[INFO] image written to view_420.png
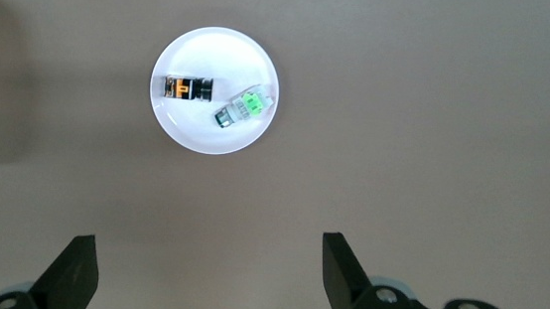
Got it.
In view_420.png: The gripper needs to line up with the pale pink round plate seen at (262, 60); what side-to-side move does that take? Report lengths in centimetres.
5.5 cm right
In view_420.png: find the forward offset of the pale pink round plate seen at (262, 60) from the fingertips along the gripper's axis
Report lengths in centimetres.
approx. 39.7 cm
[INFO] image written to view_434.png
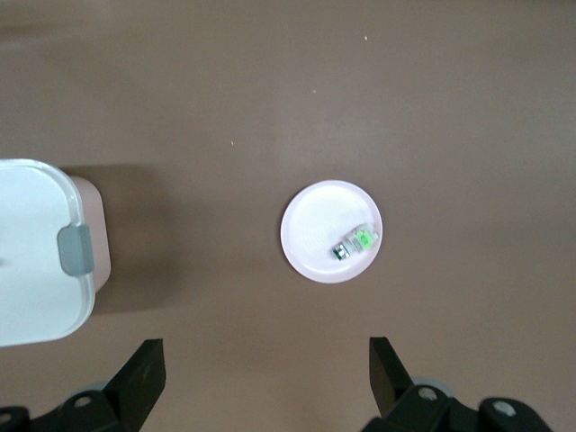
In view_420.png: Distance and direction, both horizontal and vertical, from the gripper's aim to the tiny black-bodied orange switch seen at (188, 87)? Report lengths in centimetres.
5.0 cm left; 3.4 cm up
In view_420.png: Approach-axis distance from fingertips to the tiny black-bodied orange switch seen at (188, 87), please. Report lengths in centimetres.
approx. 37.8 cm
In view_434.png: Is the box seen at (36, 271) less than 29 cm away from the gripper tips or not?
nope
